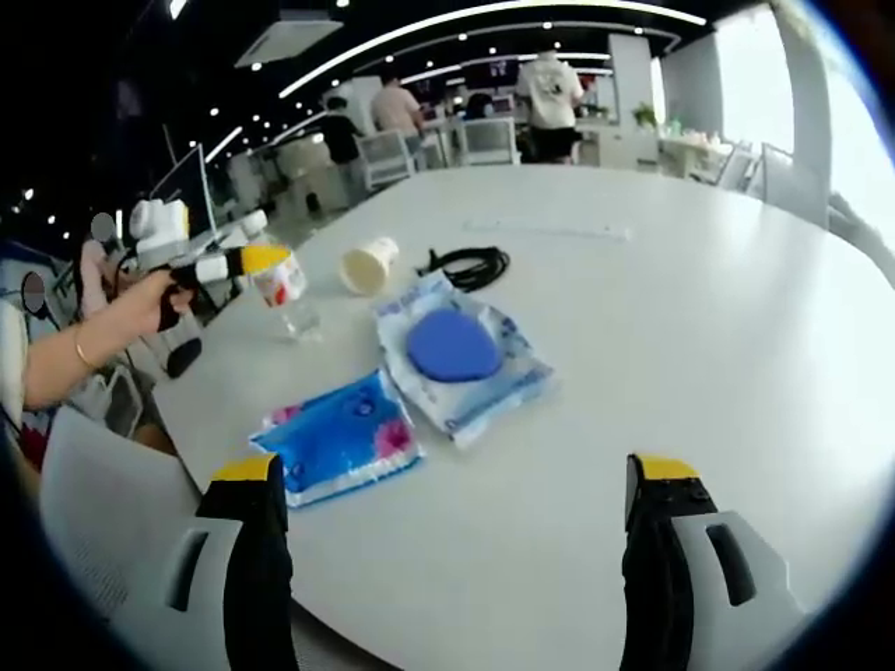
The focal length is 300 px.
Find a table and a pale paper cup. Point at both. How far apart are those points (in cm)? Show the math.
Table: pixel (657, 322), depth ≈ 26.3 cm
Pale paper cup: pixel (369, 264), depth ≈ 38.0 cm
Offset in the image plane ≈ 33.9 cm
Depth offset = 38.0 - 26.3 = 11.7 cm
Distance = √(offset in the image plane² + depth offset²) = √(33.9² + 11.7²) = 35.9 cm
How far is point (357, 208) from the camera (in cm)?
82.5
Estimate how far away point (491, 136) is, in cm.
201.4
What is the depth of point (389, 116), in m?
2.377
